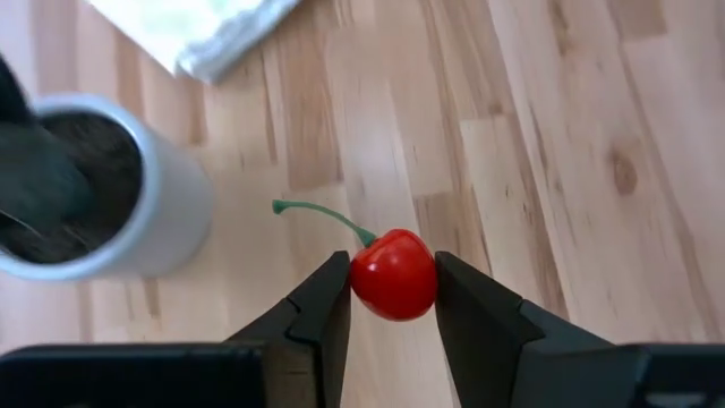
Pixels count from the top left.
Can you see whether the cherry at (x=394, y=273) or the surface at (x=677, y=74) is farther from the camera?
surface at (x=677, y=74)
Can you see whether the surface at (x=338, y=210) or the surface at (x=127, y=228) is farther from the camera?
surface at (x=338, y=210)
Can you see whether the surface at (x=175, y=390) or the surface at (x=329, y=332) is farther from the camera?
surface at (x=329, y=332)
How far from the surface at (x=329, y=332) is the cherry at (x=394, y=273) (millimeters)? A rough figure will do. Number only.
34
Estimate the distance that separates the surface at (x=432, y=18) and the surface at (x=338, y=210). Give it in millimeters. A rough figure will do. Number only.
165
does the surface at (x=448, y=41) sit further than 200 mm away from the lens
Yep.
